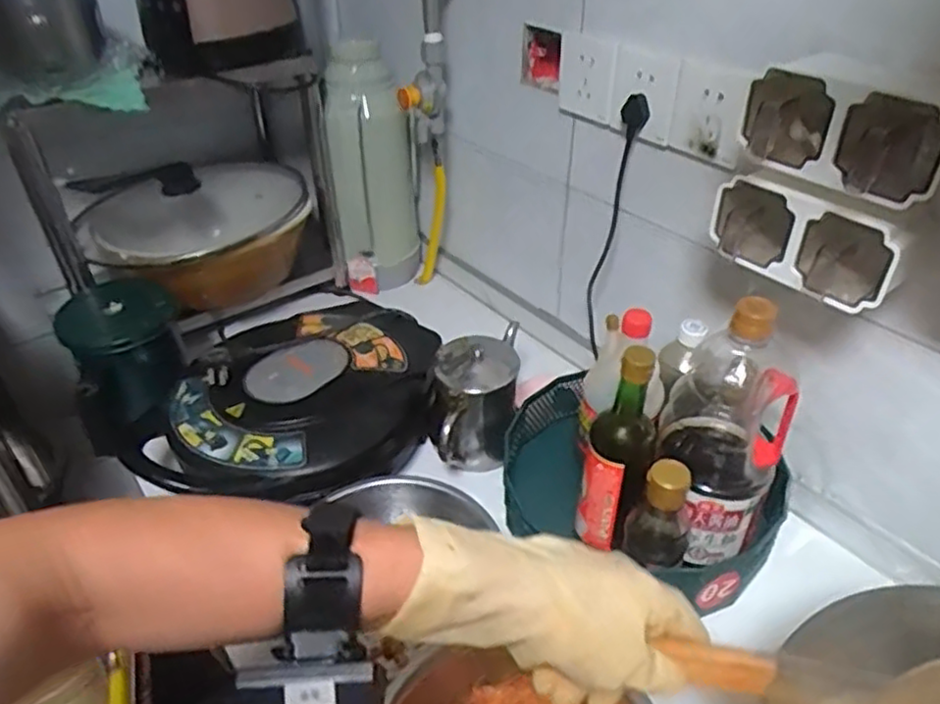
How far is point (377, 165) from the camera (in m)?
1.116
